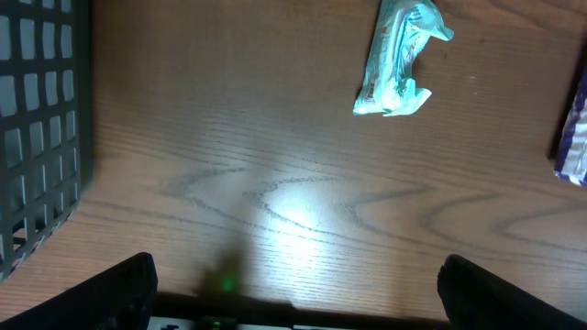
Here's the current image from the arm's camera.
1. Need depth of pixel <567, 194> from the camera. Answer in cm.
approx. 35.4 centimeters
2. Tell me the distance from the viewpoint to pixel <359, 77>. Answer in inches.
approx. 12.1 inches
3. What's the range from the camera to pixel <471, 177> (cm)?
approx. 34.6 centimeters
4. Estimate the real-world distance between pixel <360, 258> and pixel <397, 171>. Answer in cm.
approx. 12.3 centimeters
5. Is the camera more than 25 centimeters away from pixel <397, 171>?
yes
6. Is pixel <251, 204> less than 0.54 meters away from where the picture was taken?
yes
